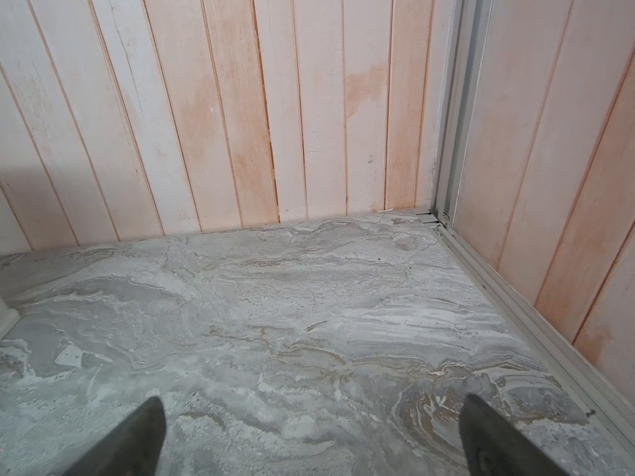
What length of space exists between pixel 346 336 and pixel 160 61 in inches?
16.66

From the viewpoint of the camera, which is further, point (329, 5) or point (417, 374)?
point (329, 5)

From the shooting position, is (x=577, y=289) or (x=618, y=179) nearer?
(x=618, y=179)

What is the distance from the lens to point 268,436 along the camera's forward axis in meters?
0.21

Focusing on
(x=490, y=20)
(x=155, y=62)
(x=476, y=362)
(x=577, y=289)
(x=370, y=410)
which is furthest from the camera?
(x=155, y=62)

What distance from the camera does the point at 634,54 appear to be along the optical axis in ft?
0.75

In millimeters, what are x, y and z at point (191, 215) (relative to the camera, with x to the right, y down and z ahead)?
(-214, -35, 511)

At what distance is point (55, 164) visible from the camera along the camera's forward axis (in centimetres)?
47.2

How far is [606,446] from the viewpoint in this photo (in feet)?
0.65

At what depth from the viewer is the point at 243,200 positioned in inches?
19.82

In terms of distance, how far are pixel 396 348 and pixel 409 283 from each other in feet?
0.30

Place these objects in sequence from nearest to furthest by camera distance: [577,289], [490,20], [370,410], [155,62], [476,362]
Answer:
[370,410], [476,362], [577,289], [490,20], [155,62]

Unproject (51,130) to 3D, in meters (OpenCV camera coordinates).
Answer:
(-0.400, -0.151, 0.451)

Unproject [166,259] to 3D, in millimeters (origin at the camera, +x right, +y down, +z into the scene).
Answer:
(-214, 28, 425)

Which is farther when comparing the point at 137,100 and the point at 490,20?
the point at 137,100

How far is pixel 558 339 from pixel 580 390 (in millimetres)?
60

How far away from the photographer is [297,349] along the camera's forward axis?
27.6 cm

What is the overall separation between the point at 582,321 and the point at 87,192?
671 mm

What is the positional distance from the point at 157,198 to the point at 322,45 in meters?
0.34

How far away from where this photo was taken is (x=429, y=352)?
0.869 feet

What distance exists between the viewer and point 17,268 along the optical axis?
434 mm

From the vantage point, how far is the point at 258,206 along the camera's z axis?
50.9cm

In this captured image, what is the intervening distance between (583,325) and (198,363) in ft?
1.17
